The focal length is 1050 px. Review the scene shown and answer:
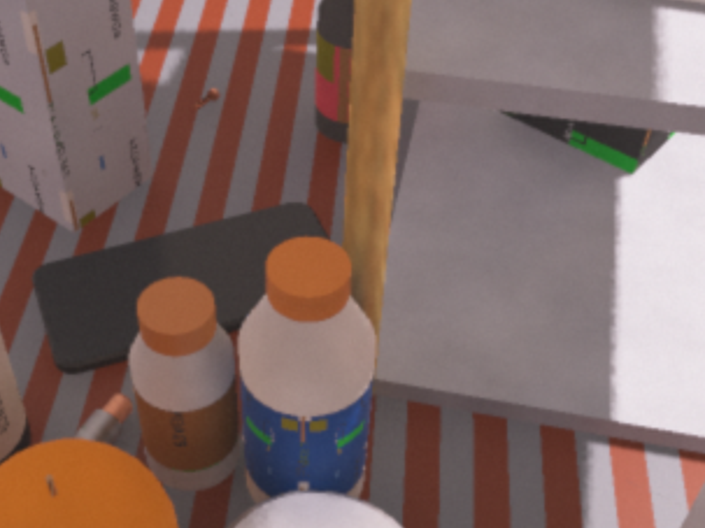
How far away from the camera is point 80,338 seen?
500mm

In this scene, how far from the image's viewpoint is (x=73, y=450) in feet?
1.241

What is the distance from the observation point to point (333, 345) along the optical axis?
0.375 meters

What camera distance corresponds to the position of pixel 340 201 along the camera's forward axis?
59.0 cm

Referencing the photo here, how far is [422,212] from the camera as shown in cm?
56.8

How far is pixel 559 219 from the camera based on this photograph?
1.865ft

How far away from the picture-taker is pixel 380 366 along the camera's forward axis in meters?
0.492
